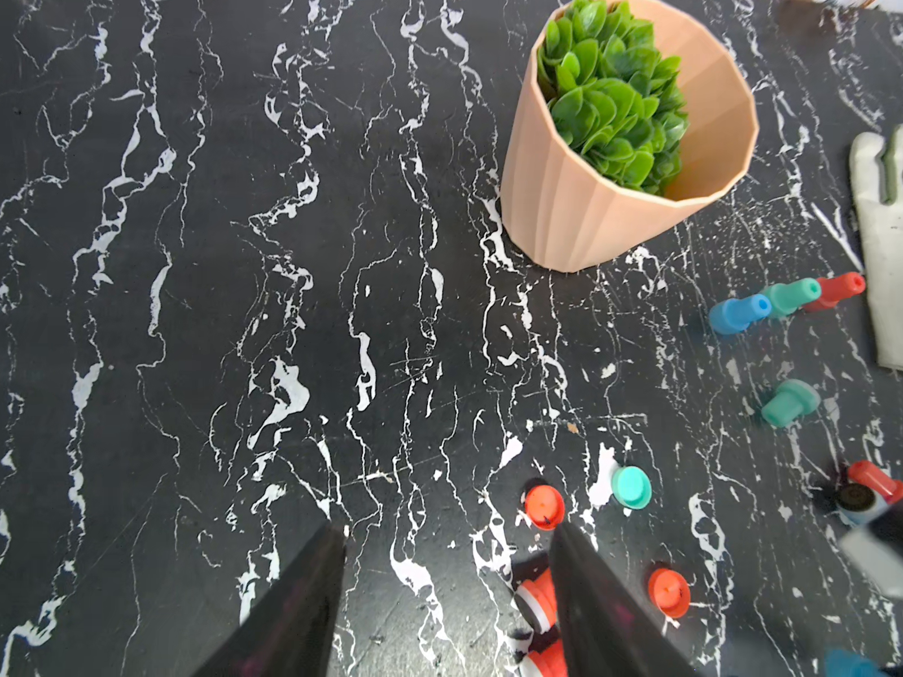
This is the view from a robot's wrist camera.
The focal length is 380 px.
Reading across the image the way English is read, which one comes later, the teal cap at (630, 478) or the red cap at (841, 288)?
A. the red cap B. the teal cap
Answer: A. the red cap
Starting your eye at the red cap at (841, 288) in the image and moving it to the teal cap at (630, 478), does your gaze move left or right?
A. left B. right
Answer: A. left
